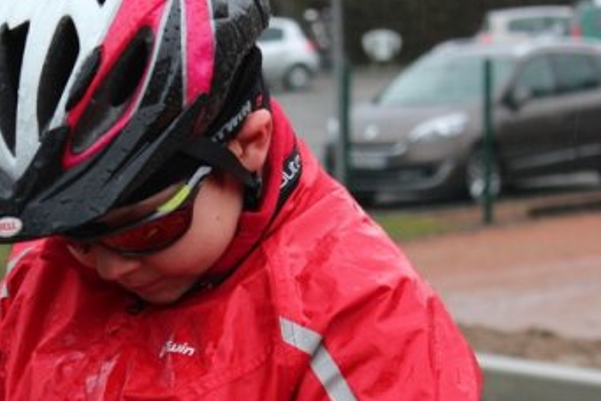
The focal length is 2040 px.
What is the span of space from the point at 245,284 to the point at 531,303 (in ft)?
35.3

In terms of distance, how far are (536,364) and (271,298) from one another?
7.69 m

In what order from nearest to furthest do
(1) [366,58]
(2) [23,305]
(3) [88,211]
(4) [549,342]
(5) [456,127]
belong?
(3) [88,211]
(2) [23,305]
(4) [549,342]
(5) [456,127]
(1) [366,58]

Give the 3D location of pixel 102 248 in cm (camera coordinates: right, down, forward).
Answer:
(-24, 6, 250)

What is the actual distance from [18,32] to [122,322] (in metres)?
0.43

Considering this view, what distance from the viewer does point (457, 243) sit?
17.4 m

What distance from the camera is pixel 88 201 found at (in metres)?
2.31

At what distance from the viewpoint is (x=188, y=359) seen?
2497 mm

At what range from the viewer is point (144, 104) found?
2351mm

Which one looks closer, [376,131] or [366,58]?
[376,131]

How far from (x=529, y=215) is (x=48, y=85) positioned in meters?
17.8

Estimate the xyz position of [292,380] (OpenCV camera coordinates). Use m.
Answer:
(-0.01, 0.22, 2.45)

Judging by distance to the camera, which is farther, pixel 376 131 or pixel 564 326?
pixel 376 131

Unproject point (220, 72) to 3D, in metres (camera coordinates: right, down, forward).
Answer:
(-0.10, -0.15, 2.43)

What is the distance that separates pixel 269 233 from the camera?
257cm

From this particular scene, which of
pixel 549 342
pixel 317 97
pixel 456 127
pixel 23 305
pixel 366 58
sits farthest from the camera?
pixel 366 58

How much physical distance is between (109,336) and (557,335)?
8.92 m

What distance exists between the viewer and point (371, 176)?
20.7m

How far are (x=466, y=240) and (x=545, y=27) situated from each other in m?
28.5

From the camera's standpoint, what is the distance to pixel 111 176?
2322 millimetres

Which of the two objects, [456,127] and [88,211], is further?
[456,127]

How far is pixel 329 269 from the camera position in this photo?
2.51 meters

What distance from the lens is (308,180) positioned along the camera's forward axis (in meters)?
2.67
